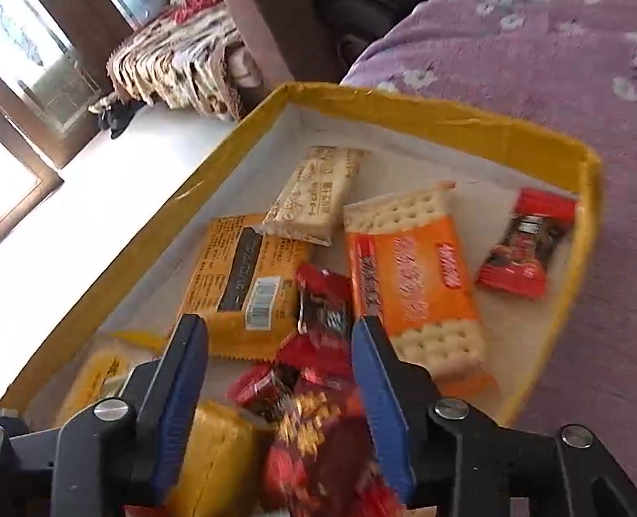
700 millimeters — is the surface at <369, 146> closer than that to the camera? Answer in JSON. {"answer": true}
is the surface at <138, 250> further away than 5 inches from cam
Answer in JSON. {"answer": true}
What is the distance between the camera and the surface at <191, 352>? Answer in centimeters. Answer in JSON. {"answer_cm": 10.3}
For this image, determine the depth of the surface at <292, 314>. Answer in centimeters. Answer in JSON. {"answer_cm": 21.6}
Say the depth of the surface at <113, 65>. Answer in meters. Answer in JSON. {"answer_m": 2.212}
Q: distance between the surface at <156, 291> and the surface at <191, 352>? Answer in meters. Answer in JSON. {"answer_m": 0.194}
